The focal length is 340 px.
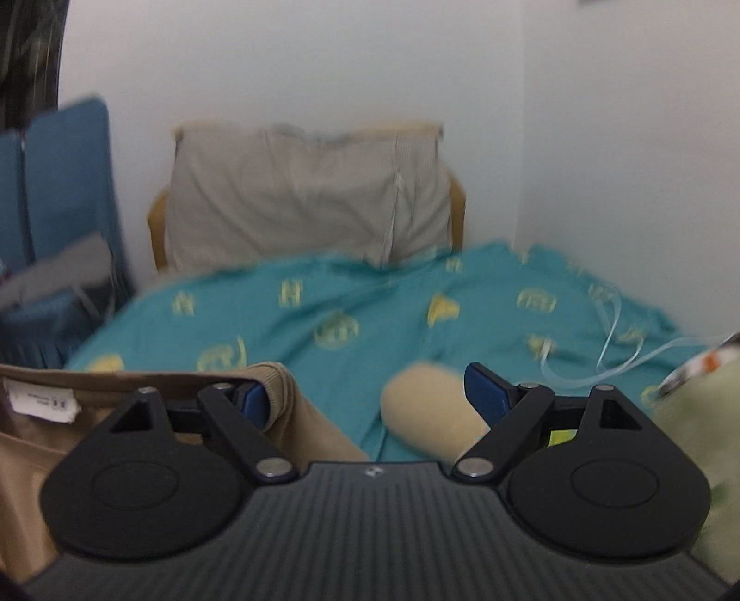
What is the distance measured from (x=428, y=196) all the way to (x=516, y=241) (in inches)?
17.65

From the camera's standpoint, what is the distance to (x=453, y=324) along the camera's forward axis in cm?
53.5

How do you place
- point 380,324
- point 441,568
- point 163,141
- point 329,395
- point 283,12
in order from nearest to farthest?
point 441,568
point 329,395
point 380,324
point 283,12
point 163,141

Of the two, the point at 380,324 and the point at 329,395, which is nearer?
the point at 329,395

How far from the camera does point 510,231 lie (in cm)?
105.3

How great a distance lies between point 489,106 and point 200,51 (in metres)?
0.873

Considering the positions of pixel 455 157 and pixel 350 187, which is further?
pixel 455 157

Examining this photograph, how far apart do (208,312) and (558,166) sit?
38.44 inches

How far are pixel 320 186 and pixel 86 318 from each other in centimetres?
64.2

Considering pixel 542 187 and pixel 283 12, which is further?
pixel 542 187

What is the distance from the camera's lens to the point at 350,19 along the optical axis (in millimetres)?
750

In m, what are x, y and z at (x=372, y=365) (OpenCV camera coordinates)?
(-0.005, 0.100, 0.431)

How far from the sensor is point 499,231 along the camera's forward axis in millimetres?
1045

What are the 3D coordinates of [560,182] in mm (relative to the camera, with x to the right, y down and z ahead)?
(541, -308, 875)

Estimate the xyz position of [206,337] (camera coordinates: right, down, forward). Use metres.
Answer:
(-0.260, 0.077, 0.478)

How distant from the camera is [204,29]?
0.697 m

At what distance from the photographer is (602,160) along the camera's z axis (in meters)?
0.693

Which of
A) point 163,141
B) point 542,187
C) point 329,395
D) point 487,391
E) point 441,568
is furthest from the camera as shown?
point 542,187

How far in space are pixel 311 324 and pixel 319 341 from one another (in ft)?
0.113

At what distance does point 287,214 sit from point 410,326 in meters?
0.383

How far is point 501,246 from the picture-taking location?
87.6cm

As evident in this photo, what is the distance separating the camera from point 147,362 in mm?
415

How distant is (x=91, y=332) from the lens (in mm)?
610
